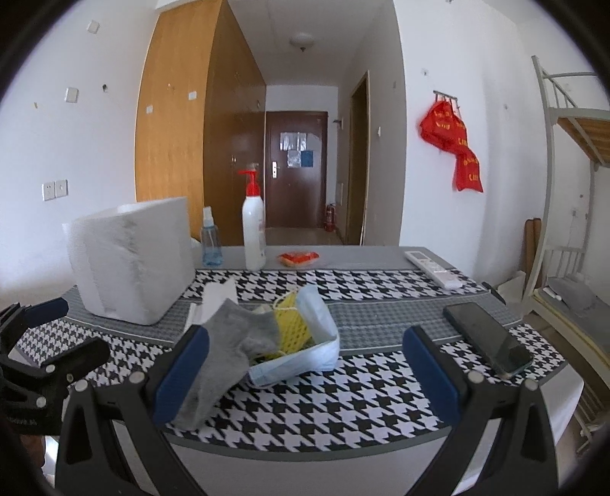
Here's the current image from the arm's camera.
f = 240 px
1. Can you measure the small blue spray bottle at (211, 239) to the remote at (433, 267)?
Approx. 47.9 cm
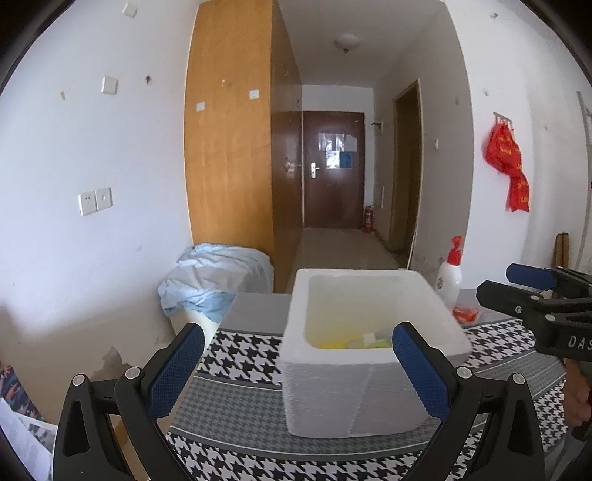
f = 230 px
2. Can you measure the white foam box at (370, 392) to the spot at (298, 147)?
Approx. 324.8 cm
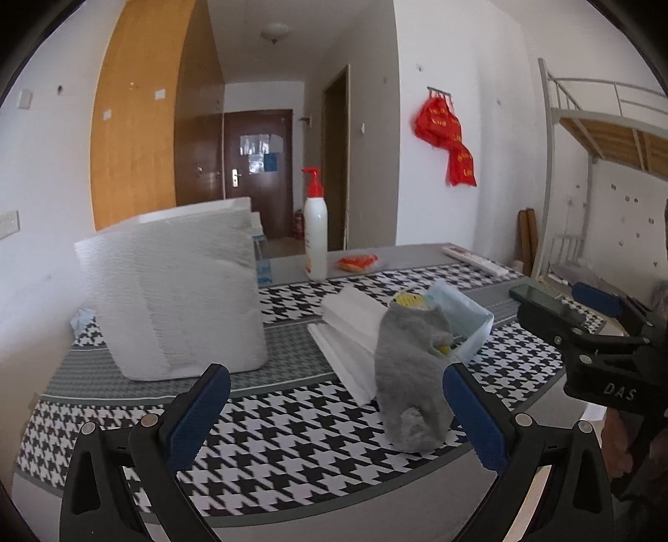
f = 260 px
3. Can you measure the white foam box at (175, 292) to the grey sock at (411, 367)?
Approx. 20.8 cm
